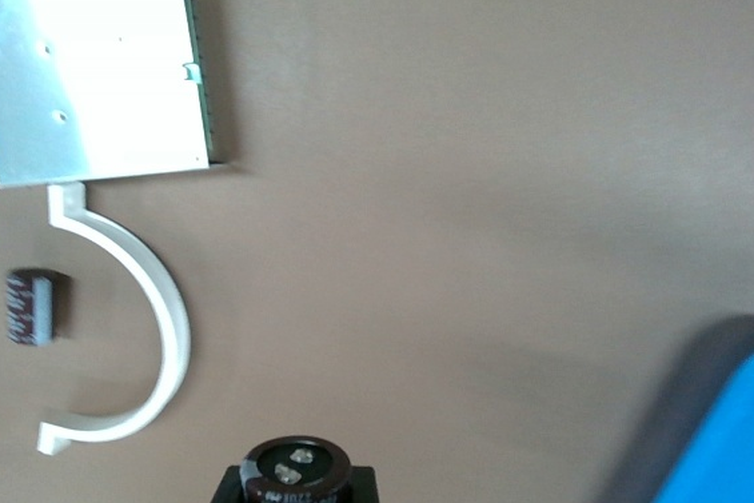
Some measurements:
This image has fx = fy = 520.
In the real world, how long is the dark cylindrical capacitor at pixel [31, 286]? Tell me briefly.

0.050 m.

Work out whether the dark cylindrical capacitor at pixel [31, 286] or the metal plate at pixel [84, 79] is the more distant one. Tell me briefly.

The dark cylindrical capacitor, it's more distant.

